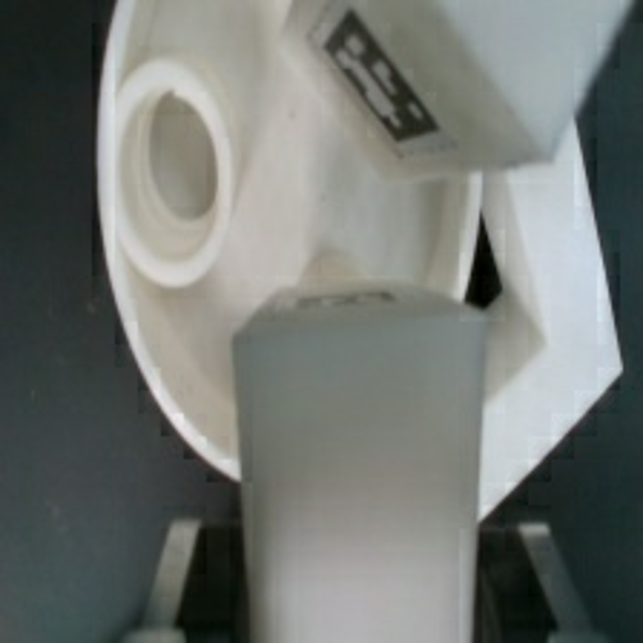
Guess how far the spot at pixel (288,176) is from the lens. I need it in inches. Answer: 5.6 inches or so.
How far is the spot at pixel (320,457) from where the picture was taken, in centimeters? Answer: Approximately 6.9 centimeters.
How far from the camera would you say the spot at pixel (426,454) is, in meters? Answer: Roughly 0.070 meters from the viewpoint.
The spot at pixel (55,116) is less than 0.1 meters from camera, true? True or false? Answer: false
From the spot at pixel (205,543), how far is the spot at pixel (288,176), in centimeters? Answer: About 7.8 centimeters apart.
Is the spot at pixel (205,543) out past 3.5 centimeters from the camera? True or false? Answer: true
